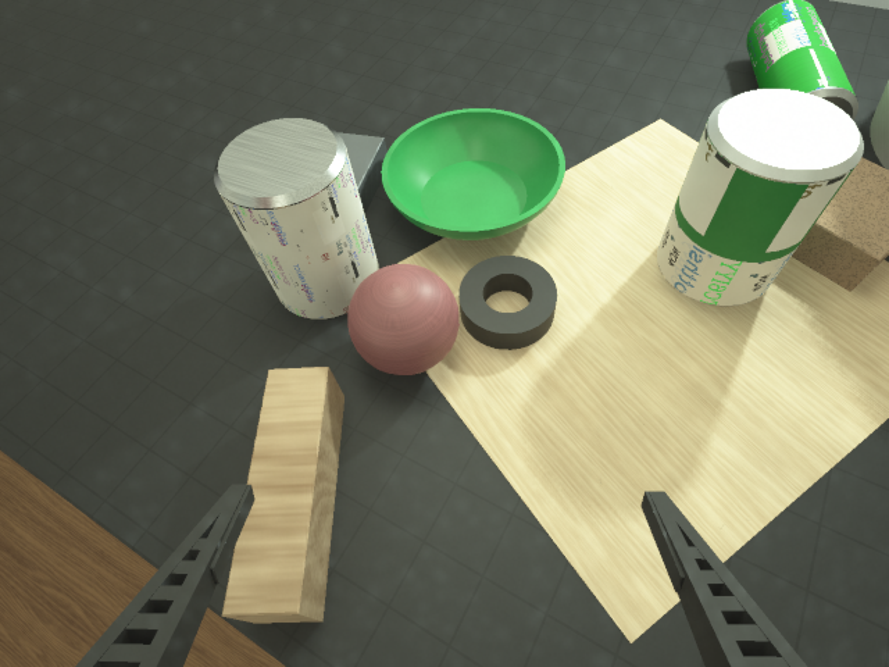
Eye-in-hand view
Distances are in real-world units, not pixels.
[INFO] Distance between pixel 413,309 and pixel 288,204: 3 inches
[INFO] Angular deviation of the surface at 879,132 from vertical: 11 deg
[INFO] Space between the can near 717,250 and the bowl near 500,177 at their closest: 3 inches
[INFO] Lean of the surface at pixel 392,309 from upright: 66 deg
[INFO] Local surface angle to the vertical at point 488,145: 44 deg
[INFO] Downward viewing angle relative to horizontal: 57 deg
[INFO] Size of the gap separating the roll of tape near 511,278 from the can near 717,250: 3 inches
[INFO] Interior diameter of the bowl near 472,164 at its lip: 5 inches
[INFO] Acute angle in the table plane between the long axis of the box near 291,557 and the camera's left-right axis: 89 deg
